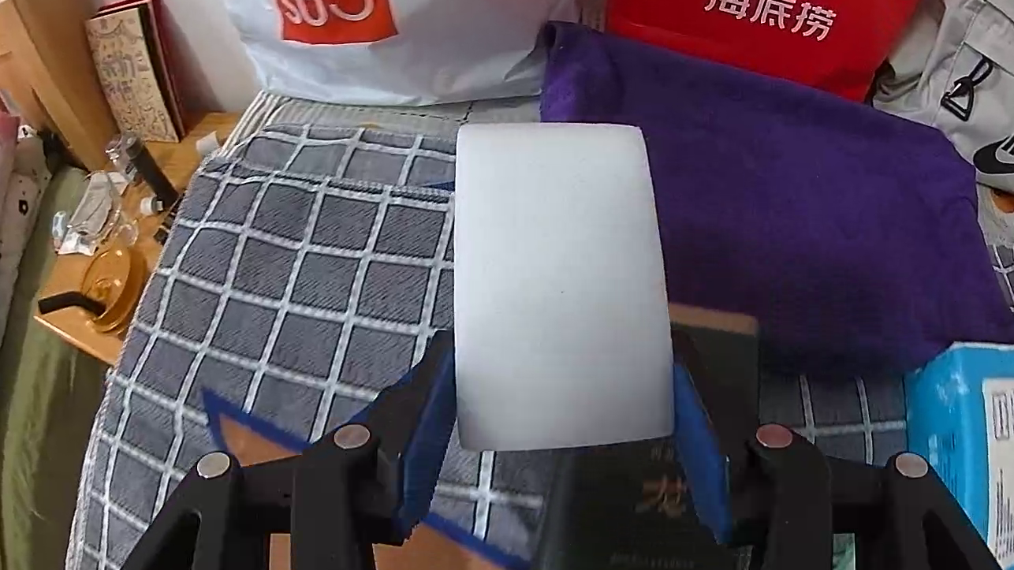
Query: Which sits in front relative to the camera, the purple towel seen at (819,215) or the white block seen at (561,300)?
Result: the white block
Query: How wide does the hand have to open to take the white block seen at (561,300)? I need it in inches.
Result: around 1.9 inches
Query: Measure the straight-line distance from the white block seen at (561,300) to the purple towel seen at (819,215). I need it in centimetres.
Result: around 26.7 centimetres
